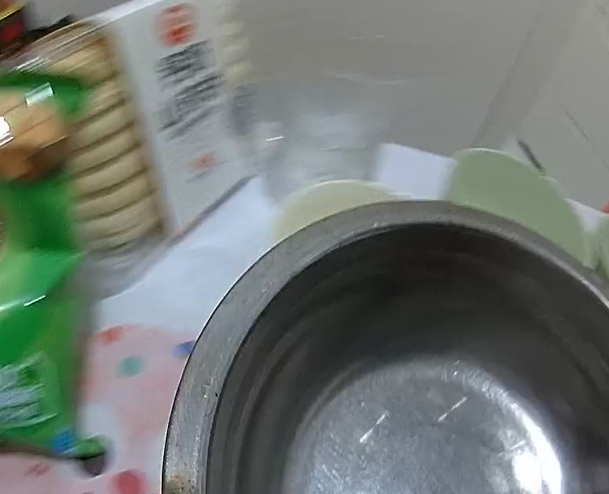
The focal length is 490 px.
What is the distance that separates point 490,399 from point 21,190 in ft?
0.668

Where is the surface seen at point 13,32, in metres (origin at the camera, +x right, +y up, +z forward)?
(-0.174, 0.157, 0.260)

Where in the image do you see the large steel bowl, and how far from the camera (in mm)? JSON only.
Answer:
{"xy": [439, 461], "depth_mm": 157}

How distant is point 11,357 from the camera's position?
174mm

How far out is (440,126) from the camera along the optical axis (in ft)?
3.541

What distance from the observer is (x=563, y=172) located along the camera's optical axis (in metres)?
1.719

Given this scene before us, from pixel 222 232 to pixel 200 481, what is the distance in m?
0.238

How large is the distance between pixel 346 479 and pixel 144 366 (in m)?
0.146

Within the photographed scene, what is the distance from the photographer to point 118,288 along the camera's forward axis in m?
0.280

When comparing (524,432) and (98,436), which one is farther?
(98,436)

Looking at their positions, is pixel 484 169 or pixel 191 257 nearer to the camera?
pixel 191 257

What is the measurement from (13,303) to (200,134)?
16.2 cm

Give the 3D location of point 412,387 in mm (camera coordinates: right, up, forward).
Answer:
(41, -49, 171)

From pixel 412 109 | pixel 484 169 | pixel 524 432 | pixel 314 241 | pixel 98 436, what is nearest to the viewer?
pixel 314 241

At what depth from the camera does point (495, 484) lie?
155mm

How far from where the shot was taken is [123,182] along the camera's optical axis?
0.263 metres

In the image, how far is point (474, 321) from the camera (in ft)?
0.576

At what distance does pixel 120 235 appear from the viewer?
27.9cm

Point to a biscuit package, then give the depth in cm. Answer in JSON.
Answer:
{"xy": [162, 106], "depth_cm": 25.8}
